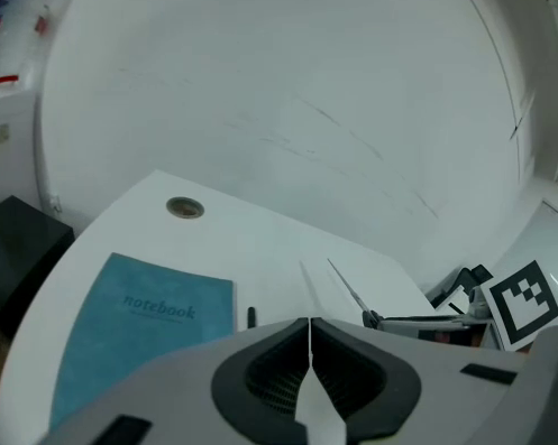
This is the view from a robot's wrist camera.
Operator: Tell me the distance from the viewpoint to the surface at (355, 280).
A. 35.0 cm B. 24.5 cm C. 50.1 cm
Robot: A
Operator: What depth does the camera see the surface at (421, 200) at?
A. 36.7 cm B. 71.6 cm
Robot: B
Operator: Of the surface at (189, 343) and the surface at (322, 148), which has the smaller depth?
A. the surface at (189, 343) B. the surface at (322, 148)
Robot: A
